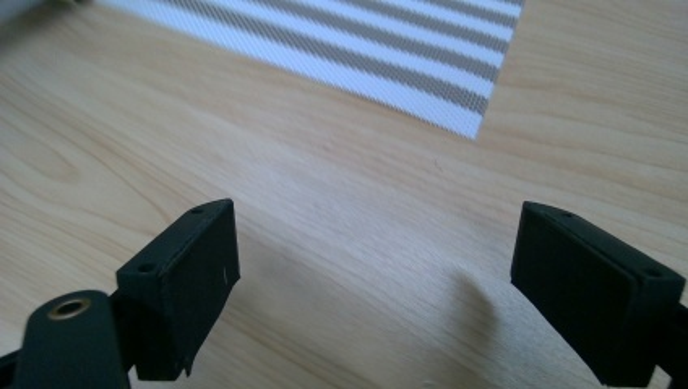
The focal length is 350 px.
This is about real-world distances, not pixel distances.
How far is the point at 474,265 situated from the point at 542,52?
0.123 m

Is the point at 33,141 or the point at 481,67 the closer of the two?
the point at 33,141

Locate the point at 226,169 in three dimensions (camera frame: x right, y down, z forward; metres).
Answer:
(-0.043, -0.009, 0.130)

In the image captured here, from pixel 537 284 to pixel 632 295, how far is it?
2.5 centimetres

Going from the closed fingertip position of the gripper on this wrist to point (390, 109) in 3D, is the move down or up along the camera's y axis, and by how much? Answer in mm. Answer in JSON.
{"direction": "up", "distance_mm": 42}

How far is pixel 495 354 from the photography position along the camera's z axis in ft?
0.333

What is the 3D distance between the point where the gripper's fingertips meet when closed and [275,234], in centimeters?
3.3

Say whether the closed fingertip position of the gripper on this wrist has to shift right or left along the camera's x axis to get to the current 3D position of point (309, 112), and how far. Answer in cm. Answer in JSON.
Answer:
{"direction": "left", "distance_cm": 2.3}

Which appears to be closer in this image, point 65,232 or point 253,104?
point 65,232

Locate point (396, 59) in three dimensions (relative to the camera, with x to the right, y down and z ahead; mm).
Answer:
(25, -63, 164)

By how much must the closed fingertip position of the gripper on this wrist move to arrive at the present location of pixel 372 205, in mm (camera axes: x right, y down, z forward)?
(1, -3, 12)

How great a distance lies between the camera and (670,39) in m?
0.183

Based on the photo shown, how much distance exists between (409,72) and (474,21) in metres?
0.056

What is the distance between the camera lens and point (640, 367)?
63mm

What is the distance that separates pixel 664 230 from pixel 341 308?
0.390 ft

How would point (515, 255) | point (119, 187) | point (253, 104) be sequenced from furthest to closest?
point (253, 104), point (119, 187), point (515, 255)

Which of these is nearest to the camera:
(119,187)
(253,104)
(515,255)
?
(515,255)

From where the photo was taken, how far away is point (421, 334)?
0.339ft

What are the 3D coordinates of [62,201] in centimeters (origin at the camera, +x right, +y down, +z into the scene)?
(-9.6, 0.3, 12.0)

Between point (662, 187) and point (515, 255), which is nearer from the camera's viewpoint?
point (515, 255)

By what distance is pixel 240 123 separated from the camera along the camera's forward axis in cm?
14.1

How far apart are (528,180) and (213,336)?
0.121 meters

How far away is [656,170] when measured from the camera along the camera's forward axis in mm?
139

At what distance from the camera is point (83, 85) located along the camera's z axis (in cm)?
14.8

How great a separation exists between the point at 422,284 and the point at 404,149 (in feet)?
0.174

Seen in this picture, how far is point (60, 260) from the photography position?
11.0 centimetres

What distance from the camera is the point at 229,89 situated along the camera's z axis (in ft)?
0.492
